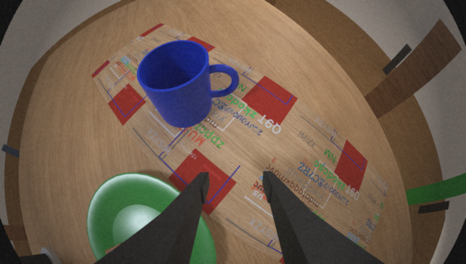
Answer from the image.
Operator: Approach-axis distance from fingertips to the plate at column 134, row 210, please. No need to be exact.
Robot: 3 centimeters
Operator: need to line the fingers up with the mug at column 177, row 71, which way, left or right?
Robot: left
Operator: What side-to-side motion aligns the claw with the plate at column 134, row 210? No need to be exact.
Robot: left 14 centimeters
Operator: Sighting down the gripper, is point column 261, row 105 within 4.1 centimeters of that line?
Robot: no
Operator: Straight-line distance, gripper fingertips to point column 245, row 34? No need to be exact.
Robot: 33 centimeters
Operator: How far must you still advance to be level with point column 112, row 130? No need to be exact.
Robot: 9 centimeters
